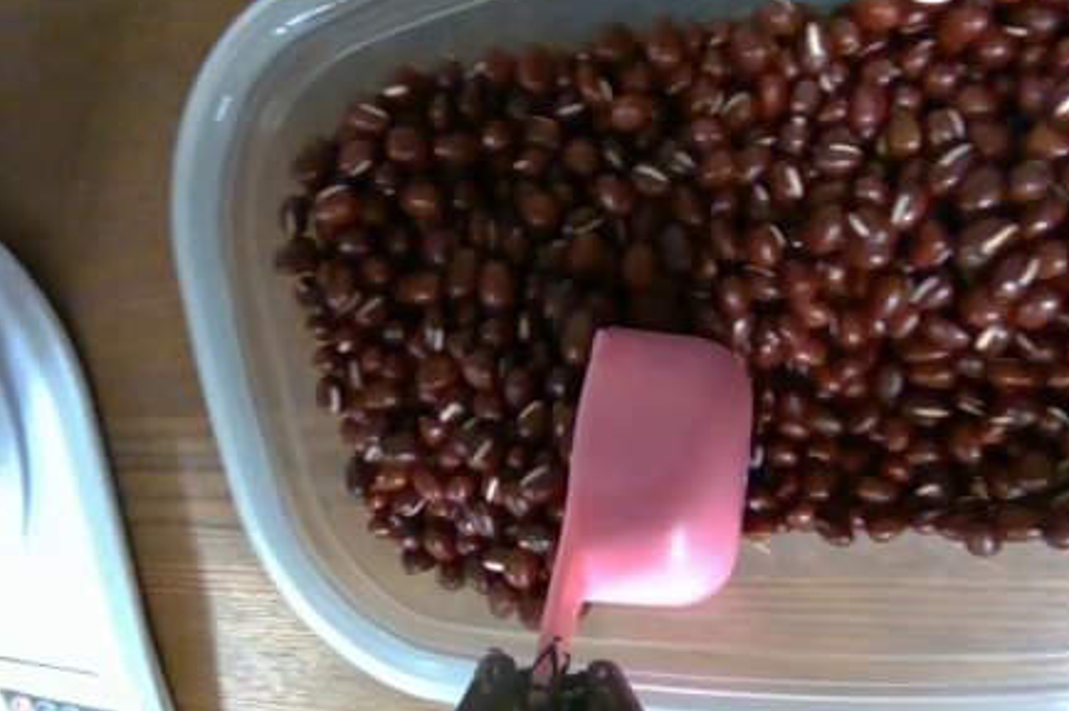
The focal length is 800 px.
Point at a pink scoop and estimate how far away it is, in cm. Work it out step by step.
Location: (657, 472)
Edges: (637, 603), (682, 337)
Apparent size = √((682 − 637)² + (603 − 337)²) = 270 px
Real size ≈ 4.0 cm
Depth = focal length × real size ÷ apparent size = 800 × 4.0 ÷ 270 = 11.9 cm
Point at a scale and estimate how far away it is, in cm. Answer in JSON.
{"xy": [6, 640], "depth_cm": 27.7}
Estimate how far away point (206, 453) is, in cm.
24.8
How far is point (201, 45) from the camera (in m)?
0.21
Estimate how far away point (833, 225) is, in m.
0.12
